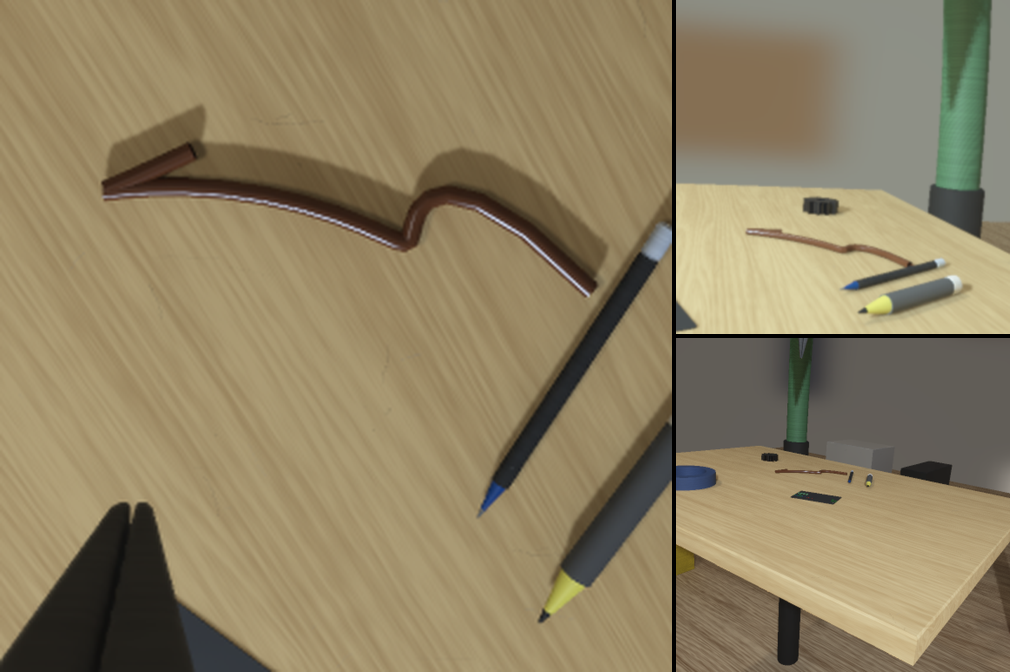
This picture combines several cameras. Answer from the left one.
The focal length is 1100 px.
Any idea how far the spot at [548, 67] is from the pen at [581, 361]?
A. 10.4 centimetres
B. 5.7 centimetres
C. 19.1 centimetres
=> A. 10.4 centimetres
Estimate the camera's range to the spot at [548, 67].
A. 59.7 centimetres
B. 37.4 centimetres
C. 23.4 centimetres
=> B. 37.4 centimetres
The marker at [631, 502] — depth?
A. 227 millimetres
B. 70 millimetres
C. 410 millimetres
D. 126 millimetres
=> C. 410 millimetres
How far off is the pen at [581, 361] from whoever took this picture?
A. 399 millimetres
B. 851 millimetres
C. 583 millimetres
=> A. 399 millimetres
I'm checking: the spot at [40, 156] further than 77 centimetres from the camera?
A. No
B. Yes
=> A. No
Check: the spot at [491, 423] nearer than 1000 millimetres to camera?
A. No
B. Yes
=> B. Yes
